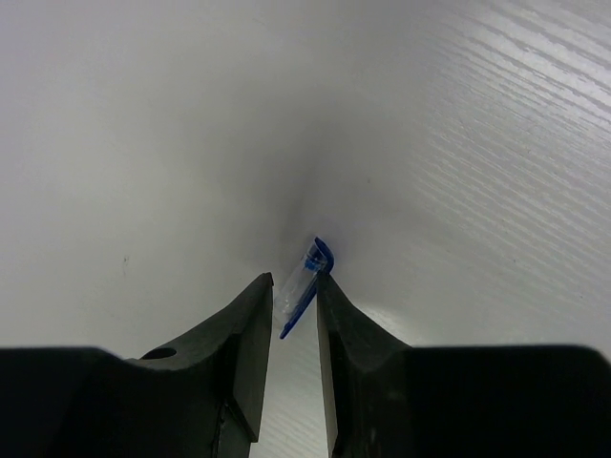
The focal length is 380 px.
What's the z-distance of pixel (409, 87) from the camera? Use millimeters. Format: JSON
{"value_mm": 131}
Need depth of pixel (219, 356) from the camera. Use millimeters. Format: JSON
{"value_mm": 72}
Checking: how far is pixel (40, 27) from my camera right now? Use millimeters. Format: JSON
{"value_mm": 160}
Estimate depth: pixel (336, 311). Use millimeters. Format: JSON
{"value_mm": 101}
Where along the depth axis is pixel (147, 222), counting from the camera? Use millimeters. Format: JSON
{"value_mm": 175}
Estimate the true distance between pixel (147, 222) and pixel (336, 311). Use millimeters. Format: JSON
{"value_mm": 113}
